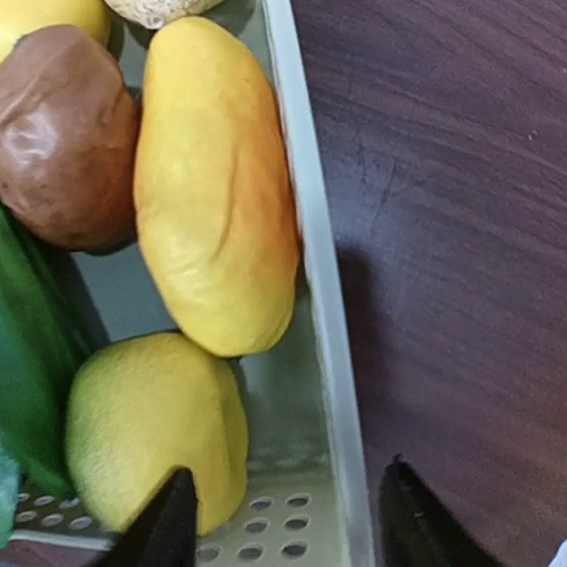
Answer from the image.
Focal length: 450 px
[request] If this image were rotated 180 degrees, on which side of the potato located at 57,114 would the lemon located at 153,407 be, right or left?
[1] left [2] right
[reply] 1
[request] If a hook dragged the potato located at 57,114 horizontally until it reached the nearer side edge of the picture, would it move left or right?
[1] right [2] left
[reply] 2
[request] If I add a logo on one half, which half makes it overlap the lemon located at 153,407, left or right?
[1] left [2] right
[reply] 1
